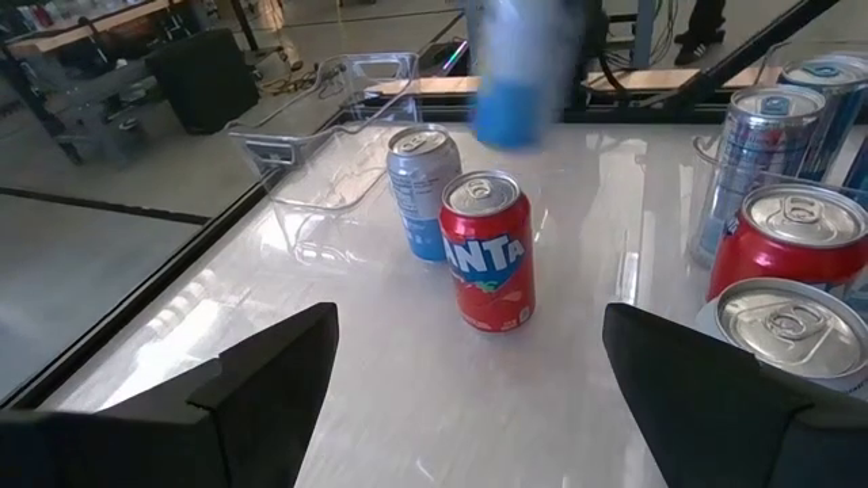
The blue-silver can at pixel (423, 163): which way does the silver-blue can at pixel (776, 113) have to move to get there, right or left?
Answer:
left
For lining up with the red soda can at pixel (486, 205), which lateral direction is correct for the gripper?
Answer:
right
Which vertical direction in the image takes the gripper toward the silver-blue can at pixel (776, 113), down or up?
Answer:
up
